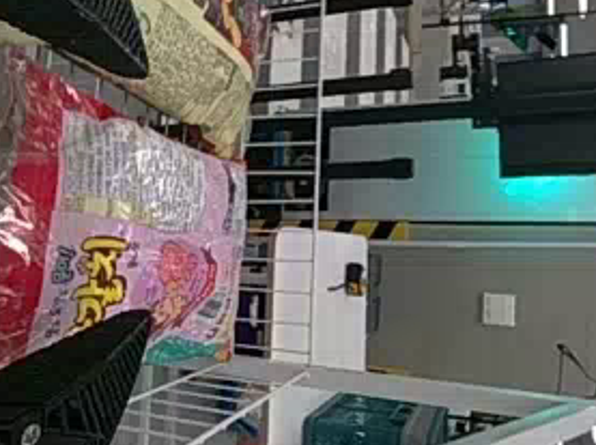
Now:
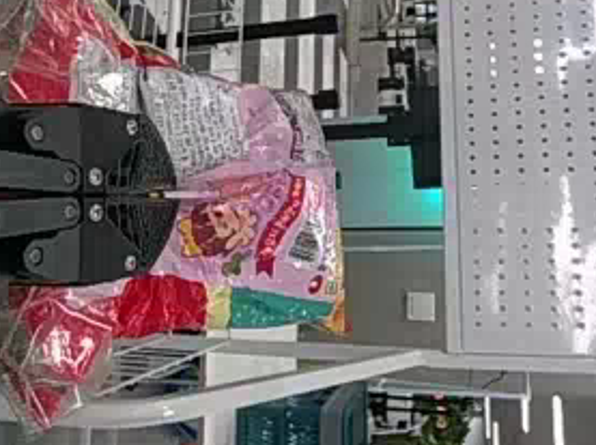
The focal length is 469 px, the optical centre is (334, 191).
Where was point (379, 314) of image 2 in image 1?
[452, 317]
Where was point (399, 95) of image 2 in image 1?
[461, 84]
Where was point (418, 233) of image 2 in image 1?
[502, 228]
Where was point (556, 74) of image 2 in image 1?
out of view
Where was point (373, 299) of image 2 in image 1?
[444, 300]
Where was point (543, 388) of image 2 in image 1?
out of view
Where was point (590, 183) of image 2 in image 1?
out of view
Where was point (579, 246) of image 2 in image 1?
out of view
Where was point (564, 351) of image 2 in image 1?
out of view
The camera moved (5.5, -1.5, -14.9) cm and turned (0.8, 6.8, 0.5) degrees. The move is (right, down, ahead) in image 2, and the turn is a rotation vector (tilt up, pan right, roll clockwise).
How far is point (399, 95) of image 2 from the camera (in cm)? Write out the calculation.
Match in image 1: (461, 84)
Lens distortion: small
Corrected for the turn = (461, 84) rotated by (-0.8, -6.8, -0.5) degrees = (402, 93)
Parallax in x = 402 - 399 = 3 px, too small to triangulate
Depth ≈ 927.5 cm
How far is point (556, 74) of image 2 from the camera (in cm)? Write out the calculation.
Match in image 1: out of view, so can't triangulate
Depth ≈ 50.6 cm
